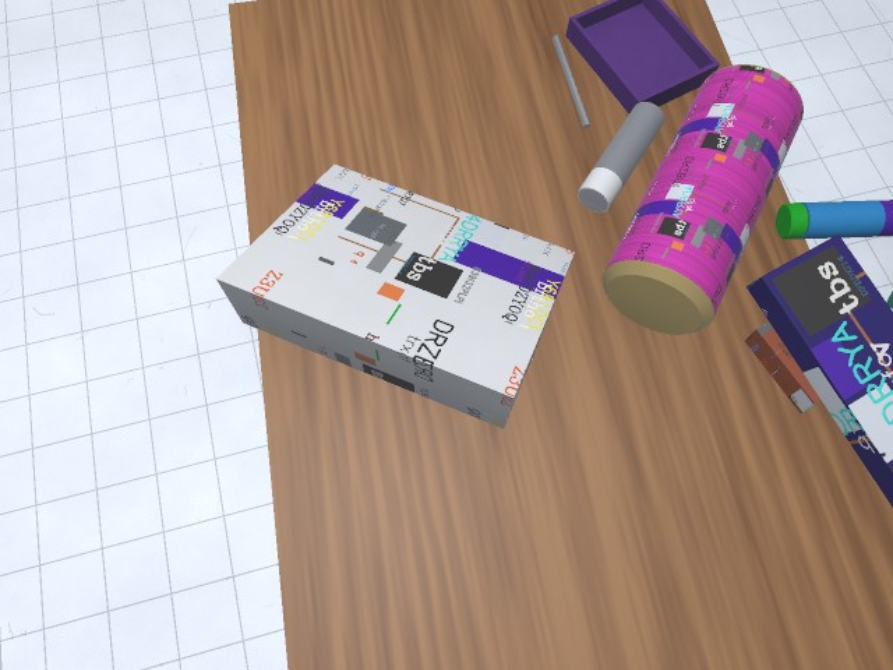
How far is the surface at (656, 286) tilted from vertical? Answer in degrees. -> Approx. 1°.
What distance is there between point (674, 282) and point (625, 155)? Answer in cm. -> Approx. 9 cm.
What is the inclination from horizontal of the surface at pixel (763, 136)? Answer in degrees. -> Approx. 24°.
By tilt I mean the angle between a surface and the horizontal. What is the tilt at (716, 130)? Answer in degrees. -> Approx. 23°.
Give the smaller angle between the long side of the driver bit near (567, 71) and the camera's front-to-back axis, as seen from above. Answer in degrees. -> Approx. 14°.
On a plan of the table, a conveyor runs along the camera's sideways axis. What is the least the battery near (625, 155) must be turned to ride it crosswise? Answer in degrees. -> Approx. 31°.
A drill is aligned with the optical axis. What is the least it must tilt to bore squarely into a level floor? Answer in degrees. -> Approx. 22°.
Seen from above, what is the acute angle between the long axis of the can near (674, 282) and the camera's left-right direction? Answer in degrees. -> Approx. 61°.
